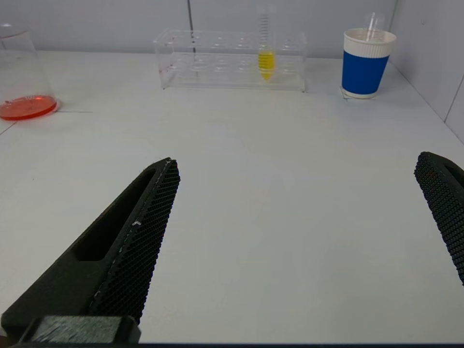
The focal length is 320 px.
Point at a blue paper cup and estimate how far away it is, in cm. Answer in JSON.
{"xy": [366, 53], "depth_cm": 45.3}
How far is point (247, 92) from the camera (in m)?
0.509
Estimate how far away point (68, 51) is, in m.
0.647
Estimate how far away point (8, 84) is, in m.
0.394
